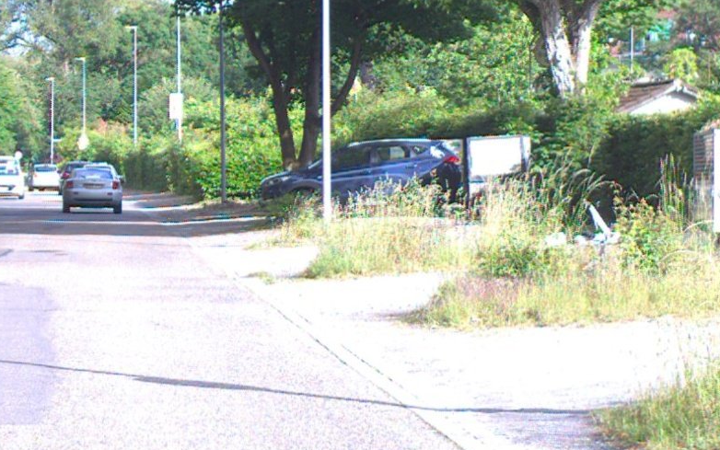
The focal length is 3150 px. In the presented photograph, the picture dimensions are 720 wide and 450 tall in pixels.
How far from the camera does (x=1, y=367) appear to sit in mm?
19959

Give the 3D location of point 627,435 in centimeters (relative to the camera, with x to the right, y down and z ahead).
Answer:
(132, 104, 1567)

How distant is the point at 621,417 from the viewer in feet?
54.4

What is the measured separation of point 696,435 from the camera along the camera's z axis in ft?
49.1

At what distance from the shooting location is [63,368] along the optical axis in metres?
19.9

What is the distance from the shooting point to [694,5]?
66.2m

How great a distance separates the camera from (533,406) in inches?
688

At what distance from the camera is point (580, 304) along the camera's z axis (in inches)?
979

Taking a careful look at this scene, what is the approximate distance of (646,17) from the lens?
6651 cm

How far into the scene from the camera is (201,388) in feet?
60.7
